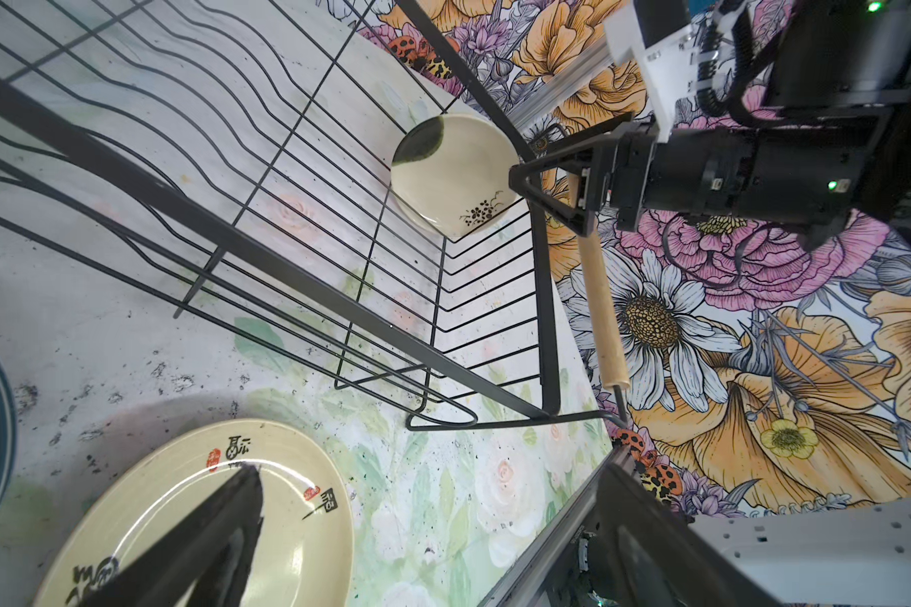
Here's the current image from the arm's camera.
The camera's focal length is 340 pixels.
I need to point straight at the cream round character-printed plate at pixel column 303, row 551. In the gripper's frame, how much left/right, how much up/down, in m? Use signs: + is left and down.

[+0.083, +0.157]

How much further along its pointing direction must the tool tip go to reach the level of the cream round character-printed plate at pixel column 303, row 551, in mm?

70

